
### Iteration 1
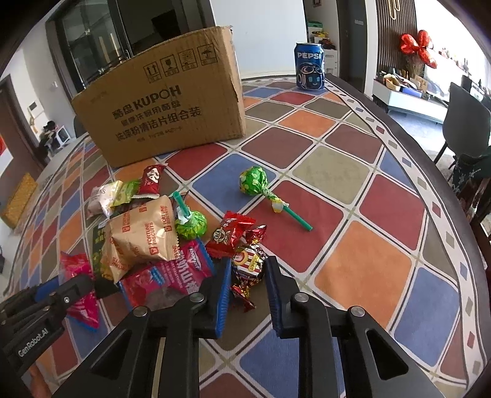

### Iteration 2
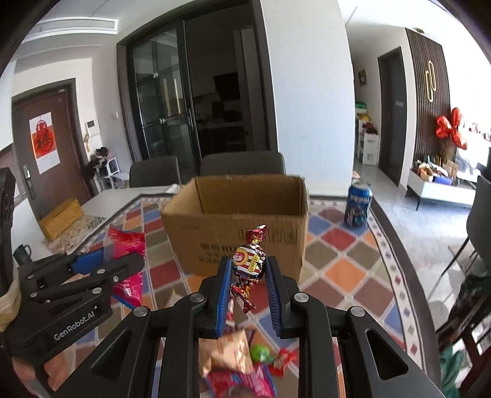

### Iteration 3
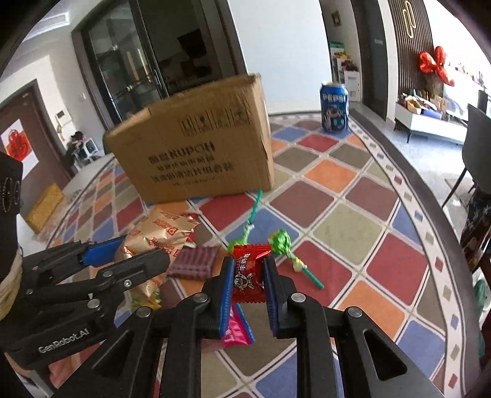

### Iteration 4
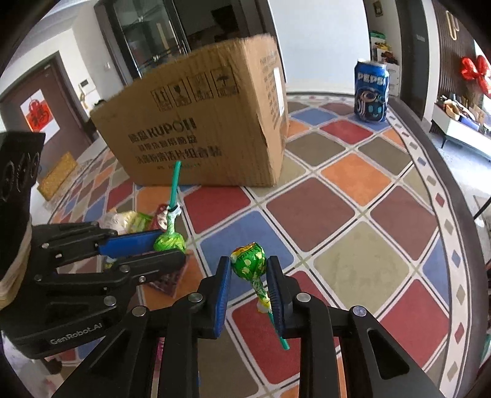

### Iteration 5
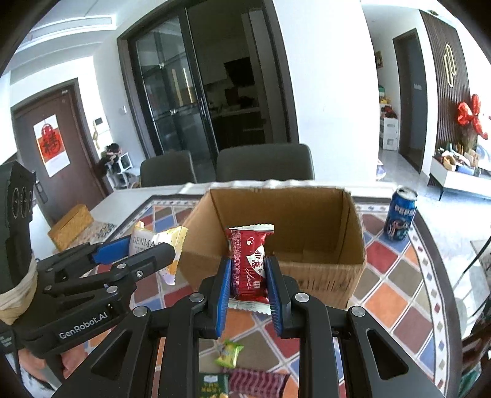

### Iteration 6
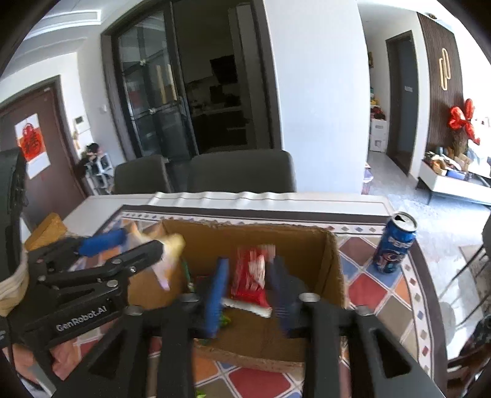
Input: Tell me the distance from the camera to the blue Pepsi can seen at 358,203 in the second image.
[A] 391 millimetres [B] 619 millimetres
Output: A
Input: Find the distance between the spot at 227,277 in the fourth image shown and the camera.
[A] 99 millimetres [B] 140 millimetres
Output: A
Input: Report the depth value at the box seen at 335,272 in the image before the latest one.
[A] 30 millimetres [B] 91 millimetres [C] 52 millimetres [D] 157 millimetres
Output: D
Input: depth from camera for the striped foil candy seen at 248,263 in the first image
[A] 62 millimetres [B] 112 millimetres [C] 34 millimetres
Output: B
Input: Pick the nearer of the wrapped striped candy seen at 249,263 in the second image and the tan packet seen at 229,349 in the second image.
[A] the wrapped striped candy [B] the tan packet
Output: A
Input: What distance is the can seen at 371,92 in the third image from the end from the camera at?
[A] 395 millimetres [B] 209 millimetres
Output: B
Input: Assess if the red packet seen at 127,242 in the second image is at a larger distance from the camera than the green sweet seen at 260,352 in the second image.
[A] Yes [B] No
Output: B
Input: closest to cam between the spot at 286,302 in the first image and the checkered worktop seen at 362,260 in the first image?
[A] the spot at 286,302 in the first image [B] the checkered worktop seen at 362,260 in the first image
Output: A
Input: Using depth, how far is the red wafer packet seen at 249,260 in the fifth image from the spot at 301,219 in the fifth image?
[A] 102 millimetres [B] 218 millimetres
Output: B
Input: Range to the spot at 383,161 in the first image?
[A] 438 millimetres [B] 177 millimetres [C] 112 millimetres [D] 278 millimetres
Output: B
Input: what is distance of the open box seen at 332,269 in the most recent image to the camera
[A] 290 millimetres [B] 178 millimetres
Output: B
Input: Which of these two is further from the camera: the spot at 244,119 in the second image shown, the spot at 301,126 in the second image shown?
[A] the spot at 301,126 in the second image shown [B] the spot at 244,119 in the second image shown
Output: B
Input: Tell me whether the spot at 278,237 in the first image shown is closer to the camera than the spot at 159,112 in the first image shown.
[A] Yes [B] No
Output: A
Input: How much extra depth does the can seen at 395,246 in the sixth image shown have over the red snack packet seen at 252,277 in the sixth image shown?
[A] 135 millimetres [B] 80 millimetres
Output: A
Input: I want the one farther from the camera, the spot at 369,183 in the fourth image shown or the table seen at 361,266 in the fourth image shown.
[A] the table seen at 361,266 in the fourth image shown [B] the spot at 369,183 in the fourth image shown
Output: B
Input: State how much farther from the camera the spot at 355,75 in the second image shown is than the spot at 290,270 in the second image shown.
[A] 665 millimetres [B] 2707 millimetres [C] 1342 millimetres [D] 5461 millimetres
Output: B
